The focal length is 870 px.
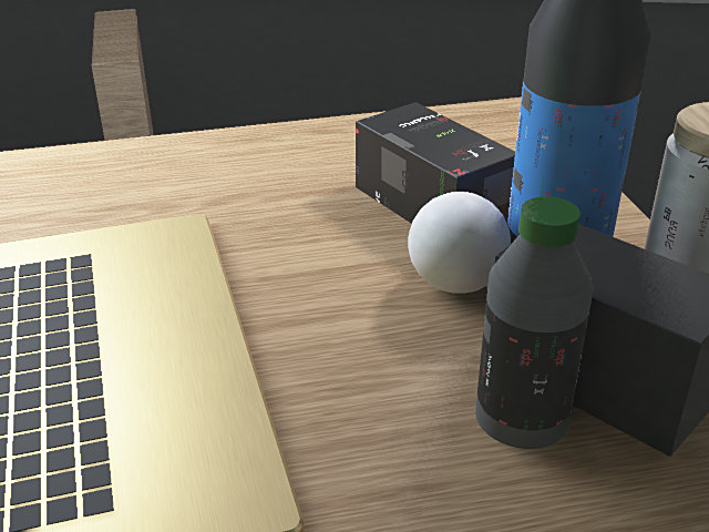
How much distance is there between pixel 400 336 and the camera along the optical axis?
60.5cm

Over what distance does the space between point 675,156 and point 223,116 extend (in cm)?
218.9

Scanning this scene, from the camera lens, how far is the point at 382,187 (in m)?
0.746

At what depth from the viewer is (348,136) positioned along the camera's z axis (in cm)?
87.1

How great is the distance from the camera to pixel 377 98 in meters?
2.744

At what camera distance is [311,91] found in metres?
2.794

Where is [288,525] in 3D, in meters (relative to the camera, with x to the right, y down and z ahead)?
(-0.034, 0.135, 0.453)

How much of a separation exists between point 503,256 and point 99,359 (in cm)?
27.0

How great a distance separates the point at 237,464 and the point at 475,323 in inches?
8.30

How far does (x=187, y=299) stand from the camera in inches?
24.42

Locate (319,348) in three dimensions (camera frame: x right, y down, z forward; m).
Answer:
(-0.024, 0.056, 0.594)

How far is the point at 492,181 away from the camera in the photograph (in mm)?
686

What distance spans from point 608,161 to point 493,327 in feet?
0.552

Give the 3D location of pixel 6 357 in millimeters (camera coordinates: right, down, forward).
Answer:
(-230, 60, 567)

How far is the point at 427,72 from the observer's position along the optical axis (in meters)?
2.919

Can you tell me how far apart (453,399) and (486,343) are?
6.8 cm

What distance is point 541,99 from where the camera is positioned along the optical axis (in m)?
0.572
